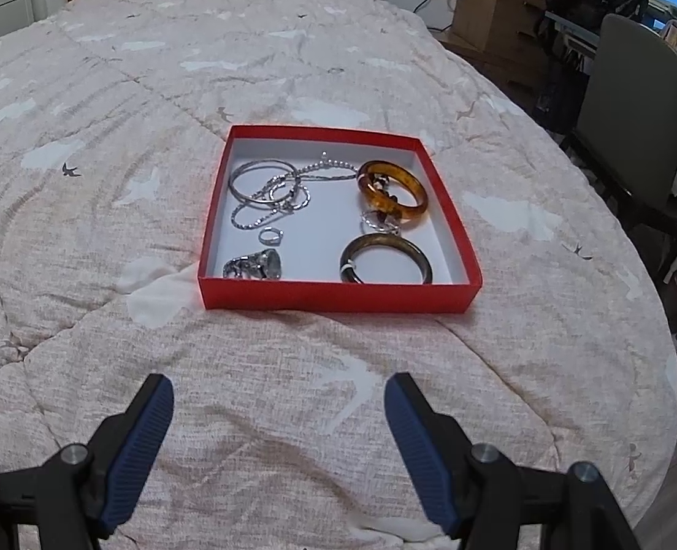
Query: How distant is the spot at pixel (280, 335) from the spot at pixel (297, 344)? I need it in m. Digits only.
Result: 0.013
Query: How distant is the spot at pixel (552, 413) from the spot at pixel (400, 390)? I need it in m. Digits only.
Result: 0.204
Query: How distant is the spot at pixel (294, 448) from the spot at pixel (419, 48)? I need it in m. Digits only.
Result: 0.892
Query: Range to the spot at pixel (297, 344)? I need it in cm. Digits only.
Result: 23.7
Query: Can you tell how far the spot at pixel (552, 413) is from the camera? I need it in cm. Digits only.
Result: 23.3
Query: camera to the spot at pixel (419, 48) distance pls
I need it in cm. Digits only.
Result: 77.4
